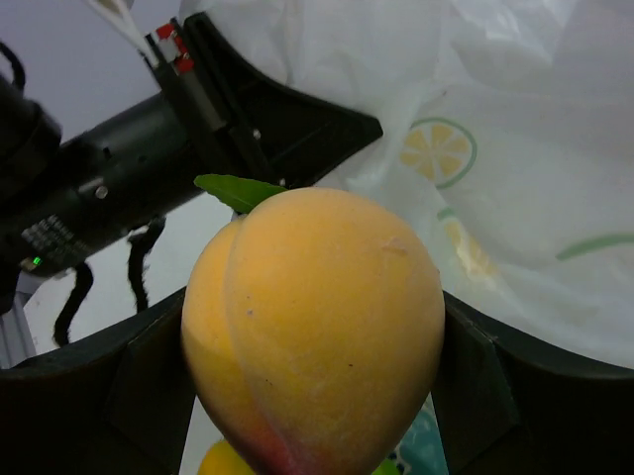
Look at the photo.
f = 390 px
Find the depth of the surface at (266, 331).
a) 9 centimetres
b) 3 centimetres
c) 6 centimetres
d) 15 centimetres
a) 9 centimetres

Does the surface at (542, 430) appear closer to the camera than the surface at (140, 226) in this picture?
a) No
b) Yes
b) Yes

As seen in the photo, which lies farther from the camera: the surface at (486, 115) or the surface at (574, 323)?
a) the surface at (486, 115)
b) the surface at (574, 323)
a) the surface at (486, 115)

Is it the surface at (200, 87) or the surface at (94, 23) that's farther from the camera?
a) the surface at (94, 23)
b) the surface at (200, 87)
a) the surface at (94, 23)

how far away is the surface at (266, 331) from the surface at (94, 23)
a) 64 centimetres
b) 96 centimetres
a) 64 centimetres

